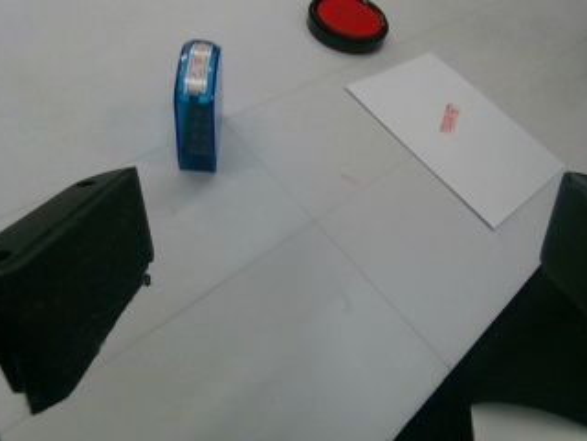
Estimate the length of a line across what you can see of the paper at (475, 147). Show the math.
Actual size ≈ 14.5 cm
Endpoints: (393, 68), (528, 197)
Size in the image = √((528 − 393)² + (197 − 68)²) = 187 px
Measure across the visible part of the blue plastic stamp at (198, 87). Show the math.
Actual size ≈ 6.8 cm
Endpoints: (198, 41), (198, 169)
Size in the image = 169 − 41 = 128 px
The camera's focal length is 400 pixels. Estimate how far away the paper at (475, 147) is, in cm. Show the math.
Depth = focal length × actual size / size in the image = 400 × 14.5 / 187 = 31.0 cm
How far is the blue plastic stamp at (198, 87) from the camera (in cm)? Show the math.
Depth = focal length × actual size / size in the image = 400 × 6.8 / 128 = 21.2 cm
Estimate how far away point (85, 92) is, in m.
0.246
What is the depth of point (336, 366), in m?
0.190
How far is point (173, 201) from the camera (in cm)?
21.9
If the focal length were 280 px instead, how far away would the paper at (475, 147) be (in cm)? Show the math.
Depth = focal length × actual size / size in the image = 280 × 14.5 / 187 = 21.7 cm
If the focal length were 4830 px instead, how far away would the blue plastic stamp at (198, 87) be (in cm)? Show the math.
Depth = focal length × actual size / size in the image = 4830 × 6.8 / 128 = 256.6 cm
